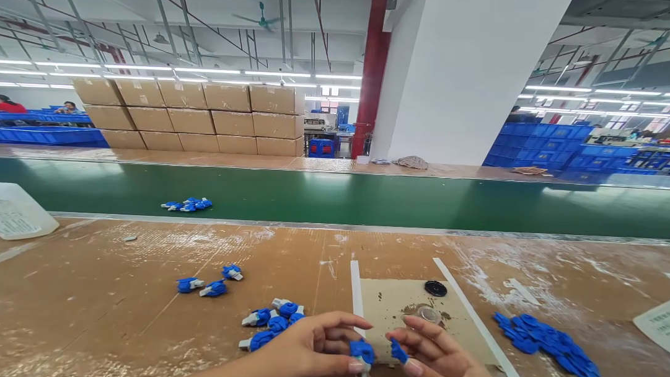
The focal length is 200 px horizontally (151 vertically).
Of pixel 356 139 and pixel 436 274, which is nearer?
pixel 436 274

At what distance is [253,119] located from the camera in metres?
1.501

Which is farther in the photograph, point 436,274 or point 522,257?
point 522,257

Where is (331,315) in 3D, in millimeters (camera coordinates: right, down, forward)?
(-3, 193, 213)

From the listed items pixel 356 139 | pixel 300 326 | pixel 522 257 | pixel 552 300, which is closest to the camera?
pixel 300 326

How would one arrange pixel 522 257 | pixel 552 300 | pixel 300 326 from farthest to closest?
pixel 522 257
pixel 552 300
pixel 300 326

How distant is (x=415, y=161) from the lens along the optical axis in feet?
4.232

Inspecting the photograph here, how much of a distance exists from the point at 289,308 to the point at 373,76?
211.5 centimetres

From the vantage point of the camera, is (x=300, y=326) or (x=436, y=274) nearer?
(x=300, y=326)

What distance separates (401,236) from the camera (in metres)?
0.488

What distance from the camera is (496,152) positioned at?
1.887 metres

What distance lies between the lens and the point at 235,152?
1633 mm

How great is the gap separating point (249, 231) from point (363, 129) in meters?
1.722

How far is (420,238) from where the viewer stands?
1.594 ft

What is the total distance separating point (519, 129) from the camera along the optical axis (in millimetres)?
1684

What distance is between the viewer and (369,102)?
1.833 metres

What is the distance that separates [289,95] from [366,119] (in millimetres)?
762

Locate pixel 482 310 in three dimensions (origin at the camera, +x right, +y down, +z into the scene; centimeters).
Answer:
(23.8, 25.8, 30.0)

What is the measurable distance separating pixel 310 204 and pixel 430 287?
1252mm

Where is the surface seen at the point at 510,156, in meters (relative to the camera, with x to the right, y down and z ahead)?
(1.533, -0.365, 1.773)

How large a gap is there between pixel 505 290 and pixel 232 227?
1.979ft

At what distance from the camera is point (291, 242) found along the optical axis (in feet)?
1.456

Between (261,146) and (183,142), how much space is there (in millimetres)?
714
